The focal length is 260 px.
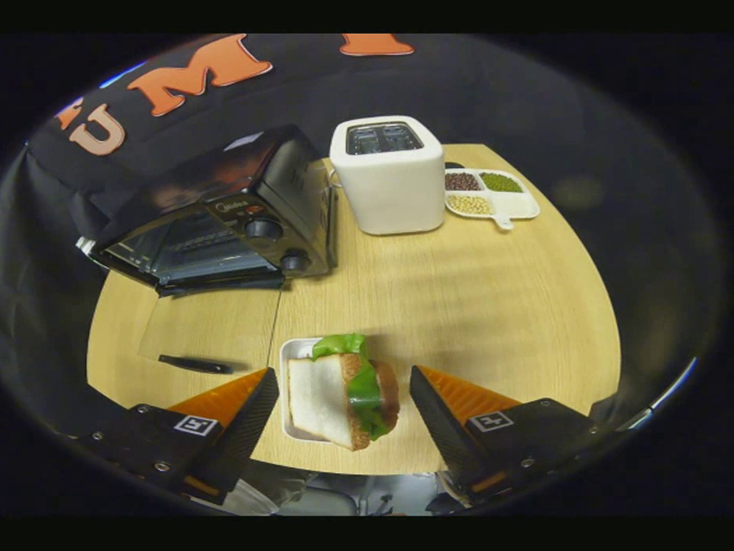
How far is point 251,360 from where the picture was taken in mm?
301

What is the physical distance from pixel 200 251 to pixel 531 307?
503 mm

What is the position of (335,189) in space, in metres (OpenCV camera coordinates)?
(-0.054, -0.181, 0.446)

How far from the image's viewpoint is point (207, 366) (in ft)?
0.907

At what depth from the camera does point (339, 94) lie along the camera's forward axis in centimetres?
45.3

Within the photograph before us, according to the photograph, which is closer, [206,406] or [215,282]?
[206,406]

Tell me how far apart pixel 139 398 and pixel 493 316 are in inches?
24.51

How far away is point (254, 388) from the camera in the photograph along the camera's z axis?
11.4 cm

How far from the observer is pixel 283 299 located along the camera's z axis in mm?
346

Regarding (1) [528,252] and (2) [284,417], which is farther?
(1) [528,252]

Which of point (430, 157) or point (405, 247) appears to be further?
point (405, 247)

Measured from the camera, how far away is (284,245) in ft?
0.837

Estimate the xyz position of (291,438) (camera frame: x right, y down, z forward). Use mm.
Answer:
(-83, 217, 232)

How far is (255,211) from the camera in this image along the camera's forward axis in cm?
19.9

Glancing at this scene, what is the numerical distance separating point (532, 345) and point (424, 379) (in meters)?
0.195

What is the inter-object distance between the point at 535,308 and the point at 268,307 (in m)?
0.354

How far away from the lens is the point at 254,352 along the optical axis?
1.008 ft
